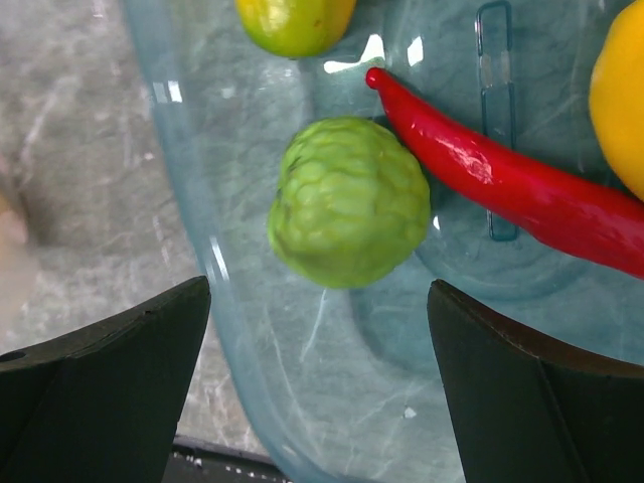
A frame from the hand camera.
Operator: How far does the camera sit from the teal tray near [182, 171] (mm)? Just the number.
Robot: 258
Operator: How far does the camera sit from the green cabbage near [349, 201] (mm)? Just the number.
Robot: 149
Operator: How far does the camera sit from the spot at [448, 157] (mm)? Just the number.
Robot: 163
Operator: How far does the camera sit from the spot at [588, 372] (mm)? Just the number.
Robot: 62
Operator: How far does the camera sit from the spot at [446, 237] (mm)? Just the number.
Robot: 213
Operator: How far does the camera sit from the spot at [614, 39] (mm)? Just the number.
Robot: 133
